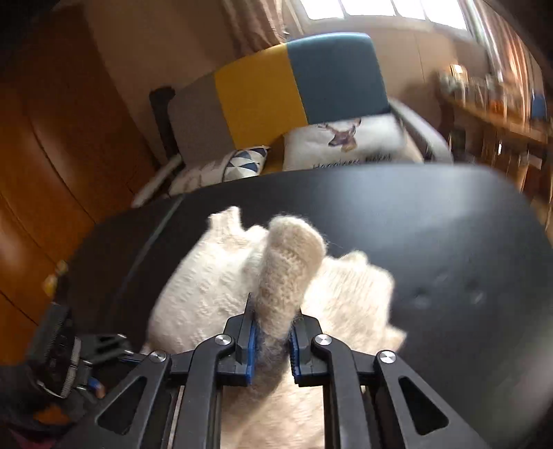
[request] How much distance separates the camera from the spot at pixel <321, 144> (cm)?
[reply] The z-distance from the camera to the spot at pixel <321, 144> is 67.5 centimeters.
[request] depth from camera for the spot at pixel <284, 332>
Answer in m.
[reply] Relative to the camera, the spot at pixel <284, 332> sits at a depth of 0.092 meters.
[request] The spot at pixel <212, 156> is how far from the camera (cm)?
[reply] The range from the camera to the spot at pixel <212, 156> is 105.3 centimeters.
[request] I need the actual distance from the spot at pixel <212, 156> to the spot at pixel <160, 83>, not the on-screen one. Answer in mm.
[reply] The estimated distance from the spot at pixel <160, 83> to the spot at pixel <212, 156> is 728 millimeters.
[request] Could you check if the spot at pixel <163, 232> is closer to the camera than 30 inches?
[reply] Yes
